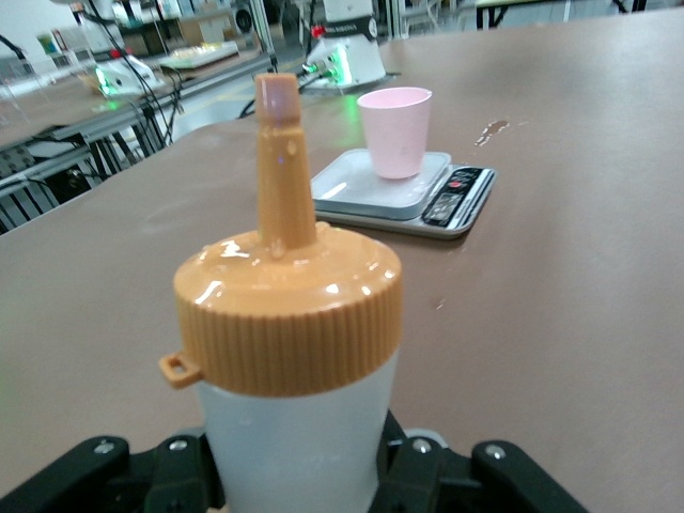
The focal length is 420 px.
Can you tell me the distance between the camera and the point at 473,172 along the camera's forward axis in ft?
1.604

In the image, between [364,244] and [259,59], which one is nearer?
[364,244]

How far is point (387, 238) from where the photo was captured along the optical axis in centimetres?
43.5

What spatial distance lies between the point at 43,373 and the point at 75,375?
0.112 ft

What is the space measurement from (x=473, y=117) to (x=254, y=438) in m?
0.721

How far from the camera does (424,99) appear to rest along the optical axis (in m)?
0.415

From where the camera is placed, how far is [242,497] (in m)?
0.104

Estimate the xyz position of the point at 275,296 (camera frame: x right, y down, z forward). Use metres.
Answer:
(-0.014, 0.008, 0.081)

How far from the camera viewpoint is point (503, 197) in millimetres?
471

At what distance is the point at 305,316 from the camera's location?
0.258 feet

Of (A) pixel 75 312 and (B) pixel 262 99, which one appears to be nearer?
(B) pixel 262 99

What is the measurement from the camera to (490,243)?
40.2 cm

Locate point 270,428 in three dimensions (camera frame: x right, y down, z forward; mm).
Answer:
(-16, 37, 90)

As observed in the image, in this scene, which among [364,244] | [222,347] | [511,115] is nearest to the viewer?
[222,347]

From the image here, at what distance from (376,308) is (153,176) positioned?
71.8 centimetres

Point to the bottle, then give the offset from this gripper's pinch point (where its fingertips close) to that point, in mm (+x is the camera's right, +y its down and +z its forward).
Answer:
[291, 353], offset (0, -41, -83)

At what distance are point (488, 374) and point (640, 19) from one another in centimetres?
138.6

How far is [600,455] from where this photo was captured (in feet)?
0.739
